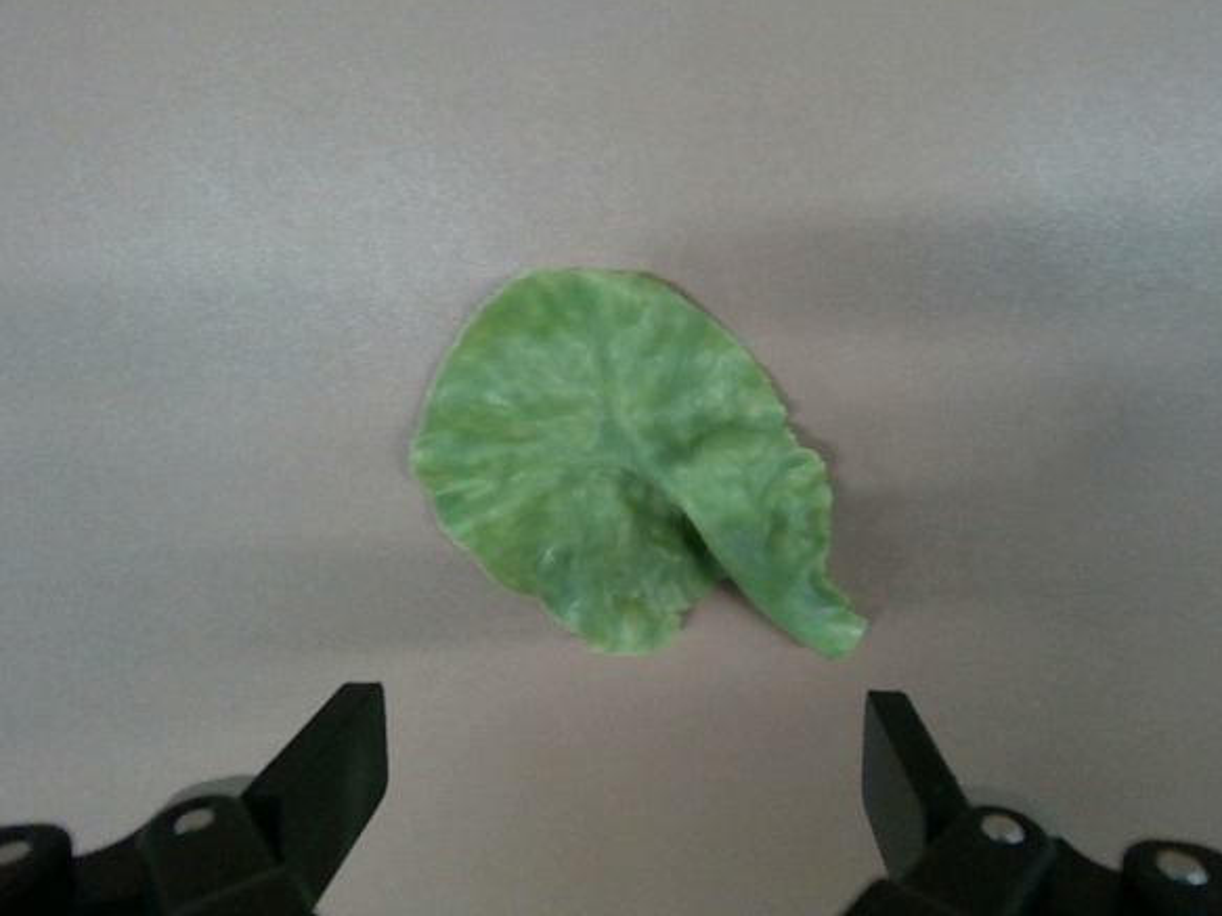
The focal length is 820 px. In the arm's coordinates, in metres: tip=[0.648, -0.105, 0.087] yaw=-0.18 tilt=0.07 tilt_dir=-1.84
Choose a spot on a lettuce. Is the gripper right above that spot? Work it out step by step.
Lettuce: pixel (608, 466)
Spot straight below the gripper: (645, 578)
Gap right in the image: about -0.011 m
Gap up in the image: about 0.036 m
Image right, in the arm's axes = (cos(yaw), sin(yaw)) = (cos(-0.18), sin(-0.18)) = (0.984, -0.179)
Image up, in the arm's axes = (-sin(yaw), cos(yaw)) = (0.179, 0.984)
Move = gap right * image right + gap up * image up = -0.011 * (0.984, -0.179) + 0.036 * (0.179, 0.984) = (-0.004, 0.037) m
Target = tip + move = (0.648, -0.105) + (-0.004, 0.037) = (0.644, -0.068) m
Distance to move = sqrt((-0.004)^2 + 0.037^2) = 0.037 m
Lined up (within 0.02 m)? 0.037 >= 0.02, so no
